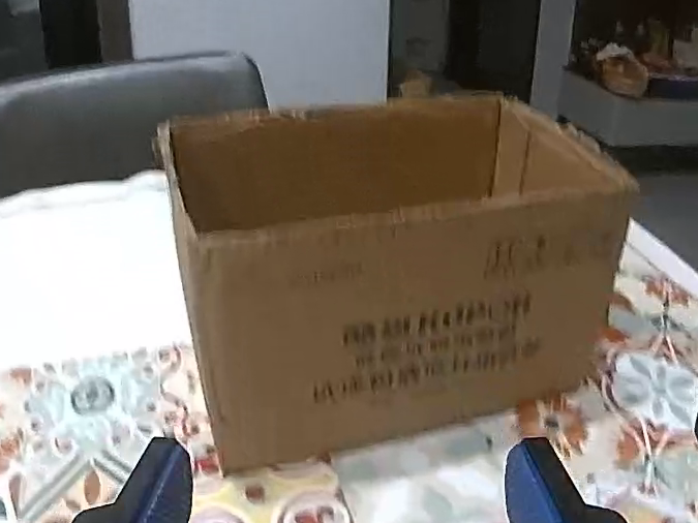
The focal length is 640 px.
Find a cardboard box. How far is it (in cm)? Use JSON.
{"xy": [398, 268], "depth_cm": 28.1}
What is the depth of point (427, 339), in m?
0.31
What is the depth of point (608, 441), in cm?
35.6
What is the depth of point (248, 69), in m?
0.70
